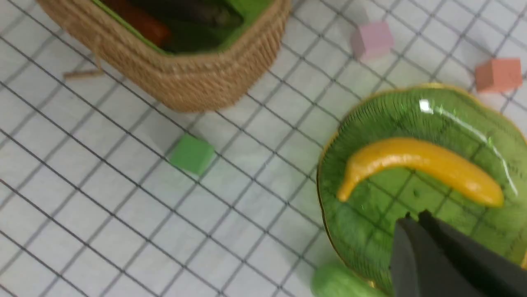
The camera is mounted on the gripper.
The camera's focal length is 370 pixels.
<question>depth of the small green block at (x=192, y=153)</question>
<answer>387 mm</answer>
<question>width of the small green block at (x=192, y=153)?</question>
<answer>38 mm</answer>
